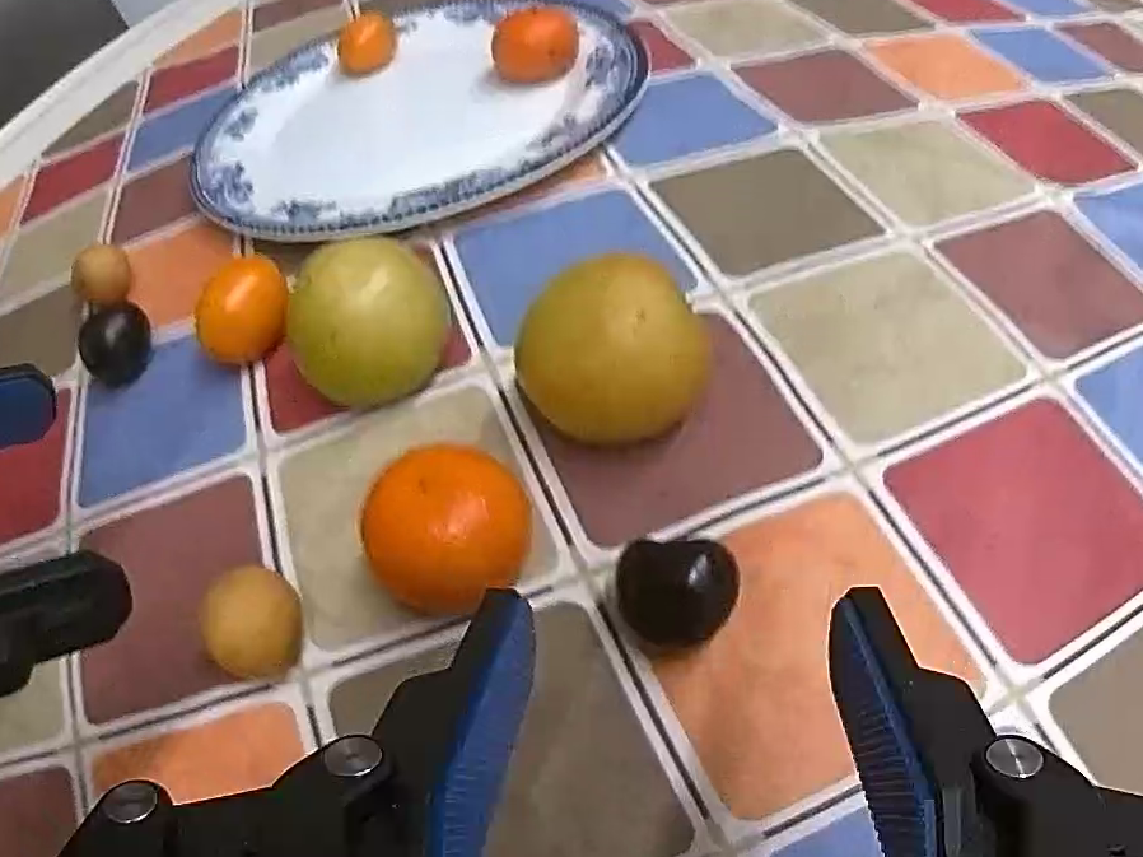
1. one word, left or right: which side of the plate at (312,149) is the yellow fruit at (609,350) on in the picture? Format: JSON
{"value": "right"}
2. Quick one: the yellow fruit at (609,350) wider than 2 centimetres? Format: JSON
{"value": true}
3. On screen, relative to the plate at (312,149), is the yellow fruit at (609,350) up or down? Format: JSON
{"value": "down"}
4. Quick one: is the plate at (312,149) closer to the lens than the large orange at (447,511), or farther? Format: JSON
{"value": "farther"}
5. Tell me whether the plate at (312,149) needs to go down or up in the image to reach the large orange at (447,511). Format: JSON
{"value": "down"}
